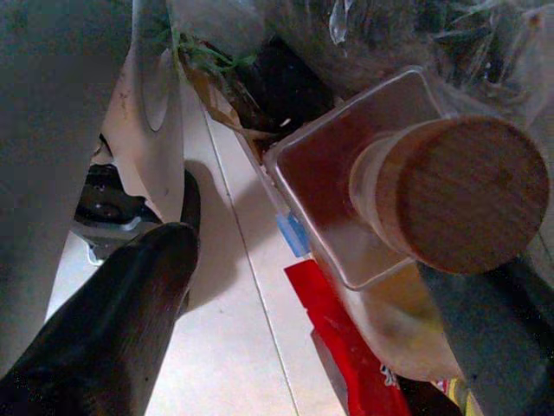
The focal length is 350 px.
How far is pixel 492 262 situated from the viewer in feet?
0.204

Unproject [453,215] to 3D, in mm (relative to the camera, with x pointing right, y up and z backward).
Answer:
(30, -2, -61)

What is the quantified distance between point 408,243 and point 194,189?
1.553 feet

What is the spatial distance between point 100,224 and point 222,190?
0.240 meters

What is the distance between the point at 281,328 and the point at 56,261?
465 mm

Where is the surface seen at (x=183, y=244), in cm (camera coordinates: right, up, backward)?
(-2.4, -1.1, -9.1)

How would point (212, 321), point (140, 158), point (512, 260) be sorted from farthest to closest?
1. point (212, 321)
2. point (140, 158)
3. point (512, 260)

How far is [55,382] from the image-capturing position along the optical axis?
5.4cm

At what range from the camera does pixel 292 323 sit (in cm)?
54.0

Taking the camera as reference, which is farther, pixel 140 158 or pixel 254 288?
pixel 254 288

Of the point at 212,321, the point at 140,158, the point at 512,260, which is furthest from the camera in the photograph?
the point at 212,321

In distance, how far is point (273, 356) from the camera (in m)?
0.543

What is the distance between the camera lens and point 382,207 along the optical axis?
6.6cm

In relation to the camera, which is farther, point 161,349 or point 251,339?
point 251,339

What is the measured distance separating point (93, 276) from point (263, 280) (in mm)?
477

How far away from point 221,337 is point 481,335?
51.4 centimetres

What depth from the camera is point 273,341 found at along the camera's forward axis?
1.781ft

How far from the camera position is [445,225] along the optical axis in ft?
0.201

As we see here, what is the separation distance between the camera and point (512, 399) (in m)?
0.063

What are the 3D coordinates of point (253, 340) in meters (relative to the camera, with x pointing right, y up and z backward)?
(-0.038, -0.209, -0.539)

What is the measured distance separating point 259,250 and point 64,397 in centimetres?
48.2

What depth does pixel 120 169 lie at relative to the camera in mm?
245

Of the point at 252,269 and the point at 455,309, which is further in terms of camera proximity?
the point at 252,269
